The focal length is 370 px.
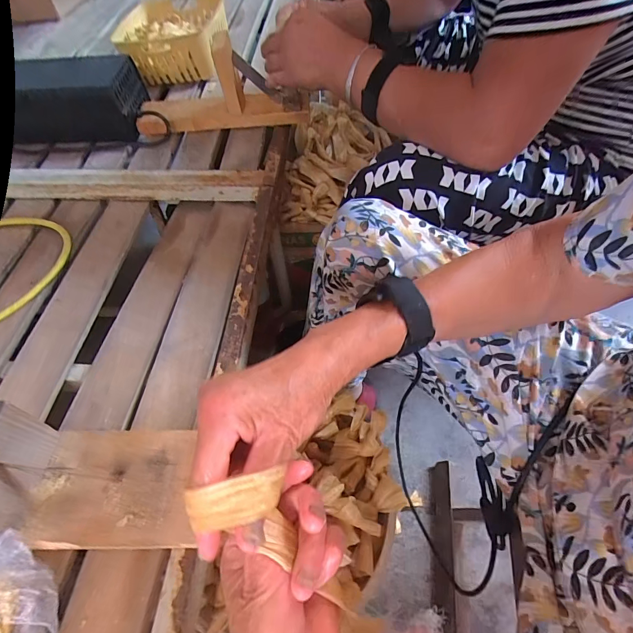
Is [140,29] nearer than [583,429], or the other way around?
[583,429]

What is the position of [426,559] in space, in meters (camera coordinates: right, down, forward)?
(0.169, 0.375, 0.576)

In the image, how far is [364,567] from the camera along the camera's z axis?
1.151ft

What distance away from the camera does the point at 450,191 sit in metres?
0.414

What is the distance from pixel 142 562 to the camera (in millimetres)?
283

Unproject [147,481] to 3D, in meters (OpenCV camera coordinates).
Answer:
(-0.134, 0.131, 0.296)

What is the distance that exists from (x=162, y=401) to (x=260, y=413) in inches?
7.40

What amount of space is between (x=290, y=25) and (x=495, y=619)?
836mm

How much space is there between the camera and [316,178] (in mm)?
662

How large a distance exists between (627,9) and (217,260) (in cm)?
45.9

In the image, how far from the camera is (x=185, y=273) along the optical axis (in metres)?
0.451

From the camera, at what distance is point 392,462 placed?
2.174 ft

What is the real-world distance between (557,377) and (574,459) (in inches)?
2.74

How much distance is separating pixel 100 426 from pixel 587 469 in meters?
0.398

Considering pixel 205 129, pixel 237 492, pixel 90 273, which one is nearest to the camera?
pixel 237 492

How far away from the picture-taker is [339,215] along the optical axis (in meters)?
0.364

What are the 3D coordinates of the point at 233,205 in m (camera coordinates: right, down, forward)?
(-0.117, -0.157, 0.527)

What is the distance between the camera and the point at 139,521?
0.280m

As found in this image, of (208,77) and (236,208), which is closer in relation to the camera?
(236,208)

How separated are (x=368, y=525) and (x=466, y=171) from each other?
1.258 feet

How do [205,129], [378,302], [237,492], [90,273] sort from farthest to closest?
[205,129]
[90,273]
[378,302]
[237,492]

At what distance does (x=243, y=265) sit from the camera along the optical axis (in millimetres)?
454

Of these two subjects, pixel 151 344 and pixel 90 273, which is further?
pixel 90 273
